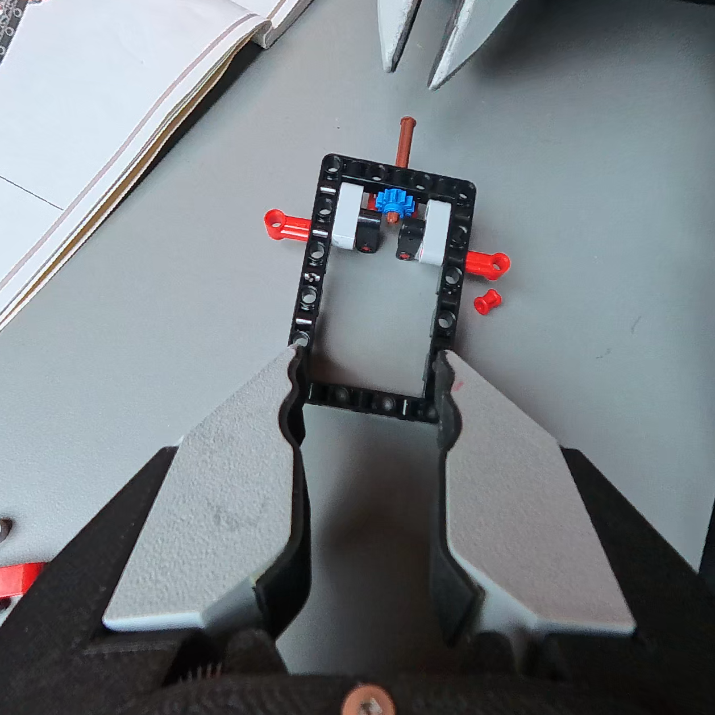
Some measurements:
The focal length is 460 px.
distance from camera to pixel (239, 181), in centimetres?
19.6 cm
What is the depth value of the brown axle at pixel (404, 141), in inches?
7.0 in
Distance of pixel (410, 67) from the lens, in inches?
9.1 in
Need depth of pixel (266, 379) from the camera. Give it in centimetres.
11.5 cm
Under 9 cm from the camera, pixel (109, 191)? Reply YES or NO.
NO
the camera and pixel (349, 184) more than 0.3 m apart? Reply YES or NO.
NO
